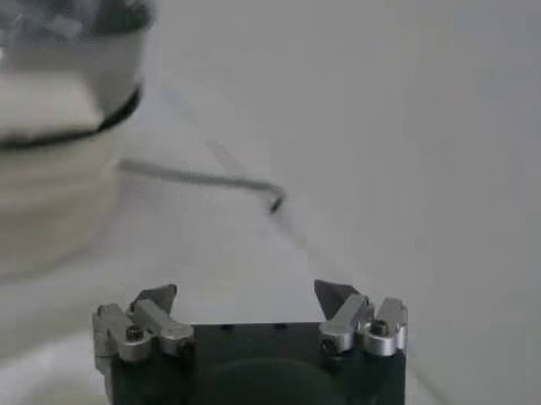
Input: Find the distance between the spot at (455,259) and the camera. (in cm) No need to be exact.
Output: about 39cm
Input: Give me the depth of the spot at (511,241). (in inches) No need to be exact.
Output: about 14in
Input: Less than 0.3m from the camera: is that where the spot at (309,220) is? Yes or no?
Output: no
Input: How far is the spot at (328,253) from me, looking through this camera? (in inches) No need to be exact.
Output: about 20in
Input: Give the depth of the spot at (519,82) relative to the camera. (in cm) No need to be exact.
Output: about 34cm
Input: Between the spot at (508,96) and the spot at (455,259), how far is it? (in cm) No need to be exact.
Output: about 16cm
